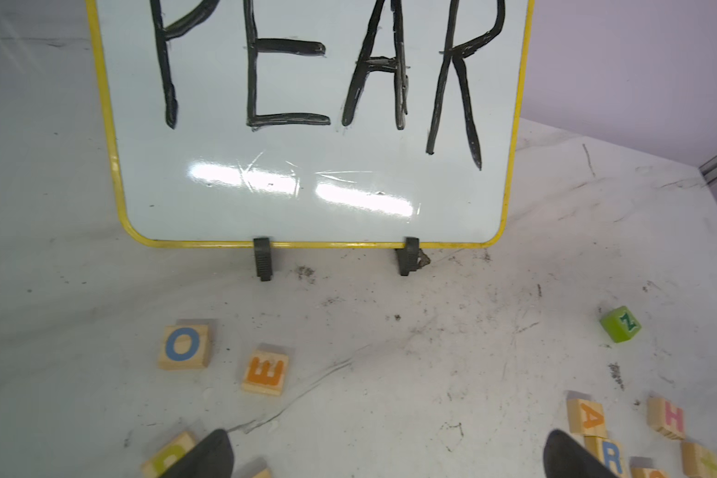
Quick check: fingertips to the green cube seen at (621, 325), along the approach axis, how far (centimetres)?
Approximately 23.1 cm.

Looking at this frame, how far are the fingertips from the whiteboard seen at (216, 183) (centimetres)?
Approximately 24.8 cm.

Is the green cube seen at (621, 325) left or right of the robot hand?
Right.

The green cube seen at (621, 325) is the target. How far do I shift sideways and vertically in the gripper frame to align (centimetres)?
Right: 26.5 cm, down: 12.4 cm.

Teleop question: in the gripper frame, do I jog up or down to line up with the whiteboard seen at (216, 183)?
Up.

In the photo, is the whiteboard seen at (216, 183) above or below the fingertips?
Above.

